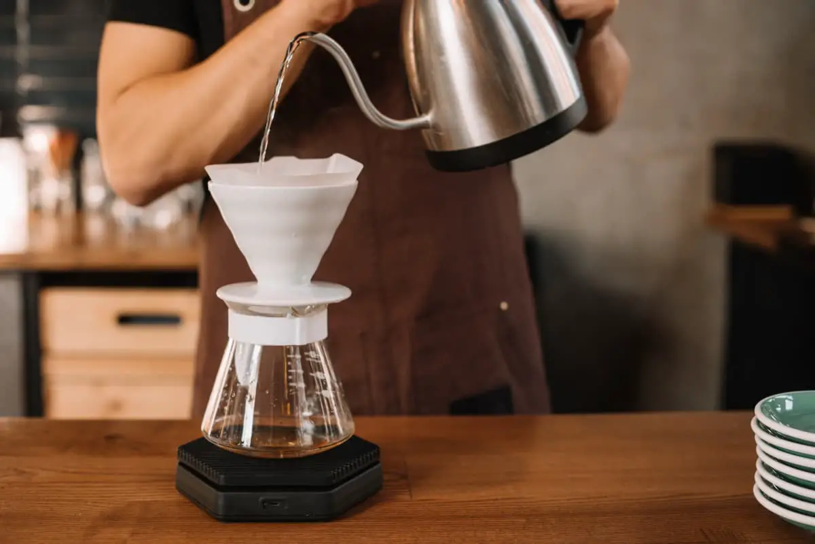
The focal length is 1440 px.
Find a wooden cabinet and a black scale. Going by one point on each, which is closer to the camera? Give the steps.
Wooden cabinet: pixel (118, 352), depth ≈ 259.0 cm
Black scale: pixel (278, 481), depth ≈ 116.9 cm
Depths: 116.9 < 259.0
Closer to the camera: black scale
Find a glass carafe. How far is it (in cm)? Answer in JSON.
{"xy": [278, 400], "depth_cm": 120.0}
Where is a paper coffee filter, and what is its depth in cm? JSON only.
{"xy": [288, 172], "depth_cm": 124.5}
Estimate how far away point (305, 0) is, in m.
1.35
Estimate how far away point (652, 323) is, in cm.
315.8
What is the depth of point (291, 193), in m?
1.14
